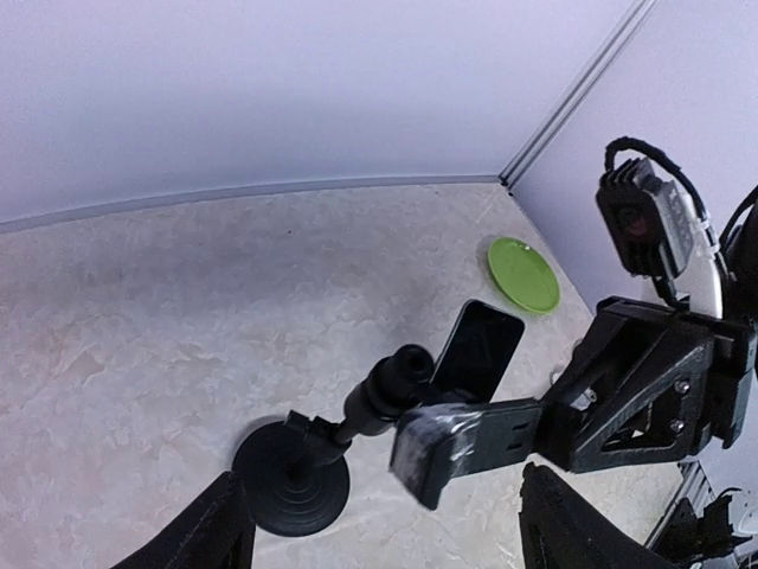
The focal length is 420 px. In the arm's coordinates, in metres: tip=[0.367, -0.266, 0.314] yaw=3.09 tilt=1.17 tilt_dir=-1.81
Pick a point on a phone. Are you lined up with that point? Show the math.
Phone: at (486, 337)
Spot straight below the gripper: (247, 540)
Error right in the image ≈ 0.189 m
Error up in the image ≈ 0.188 m
Image right, in the arm's axes = (cos(yaw), sin(yaw)) = (cos(3.09), sin(3.09)) = (-0.999, 0.052)
Image up, in the arm's axes = (-sin(yaw), cos(yaw)) = (-0.052, -0.999)
Move = error right * image right + error up * image up = 0.189 * (-0.999, 0.052) + 0.188 * (-0.052, -0.999) = (-0.199, -0.178) m
Goal = tip + move = (0.367, -0.266) + (-0.199, -0.178) = (0.168, -0.444) m
Length of the move = sqrt((-0.199)^2 + (-0.178)^2) = 0.267 m
Lined up (within 0.02 m)? 0.267 >= 0.02, so no
